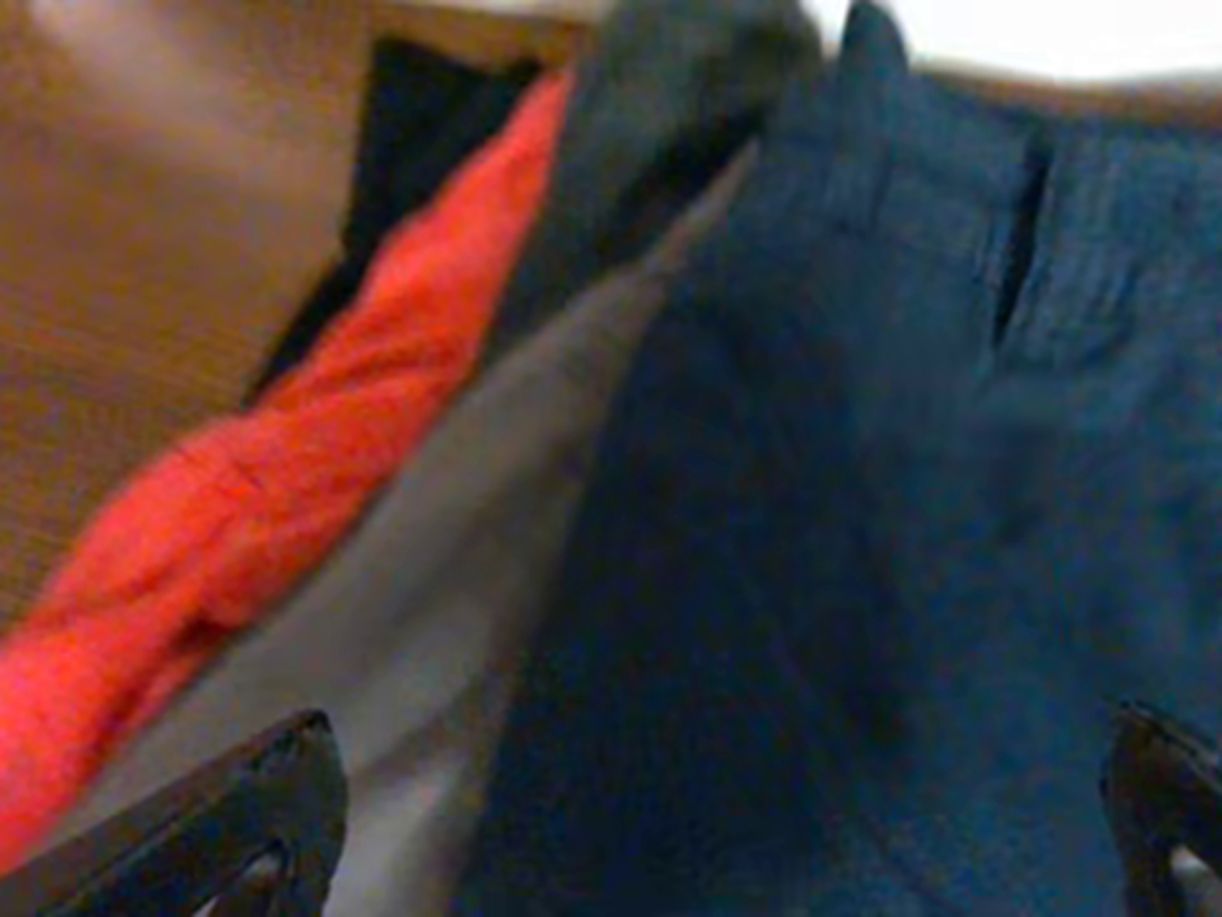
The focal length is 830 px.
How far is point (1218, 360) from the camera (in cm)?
18.8
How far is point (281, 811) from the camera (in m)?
0.082
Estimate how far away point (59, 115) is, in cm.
28.1
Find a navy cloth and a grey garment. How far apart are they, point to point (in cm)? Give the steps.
Navy cloth: at (973, 449), depth ≈ 17.7 cm
Grey garment: at (691, 64), depth ≈ 18.6 cm
Gap across the image ≈ 10.6 cm
Depth gap = 18.6 - 17.7 = 0.9 cm
Straight-line distance = √(gap across the image² + depth gap²) = √(10.6² + 0.9²) = 10.6 cm
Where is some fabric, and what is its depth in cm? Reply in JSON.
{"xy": [204, 538], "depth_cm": 16.6}
